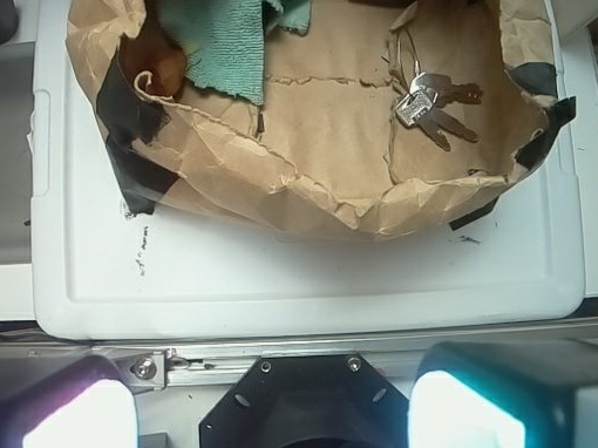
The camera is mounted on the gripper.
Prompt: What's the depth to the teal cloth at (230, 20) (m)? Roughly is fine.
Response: approx. 0.26 m

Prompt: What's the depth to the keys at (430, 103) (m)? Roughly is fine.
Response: approx. 0.29 m

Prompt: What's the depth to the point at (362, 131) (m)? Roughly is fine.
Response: approx. 0.29 m

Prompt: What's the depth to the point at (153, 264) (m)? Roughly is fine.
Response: approx. 0.27 m

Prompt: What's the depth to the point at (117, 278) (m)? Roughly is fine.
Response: approx. 0.26 m

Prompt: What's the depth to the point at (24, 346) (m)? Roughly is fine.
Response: approx. 0.25 m

